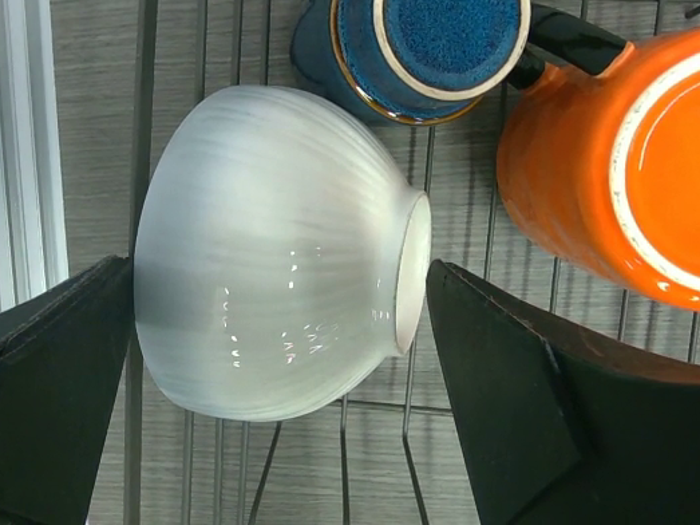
Would pulling the orange mug to the left bring it closer to the centre of the photo?
[A] no
[B] yes
B
With the picture turned half a revolution, where would the orange mug lie relative to the gripper, right or left?
[A] right
[B] left
B
